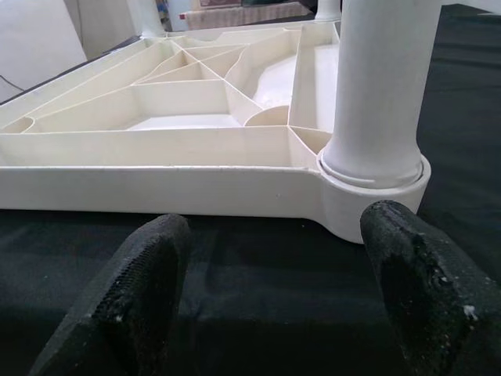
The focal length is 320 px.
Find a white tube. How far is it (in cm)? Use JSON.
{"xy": [371, 152], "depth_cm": 14.6}
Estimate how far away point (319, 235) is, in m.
0.176
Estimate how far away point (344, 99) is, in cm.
14.7
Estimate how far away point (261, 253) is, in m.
0.171
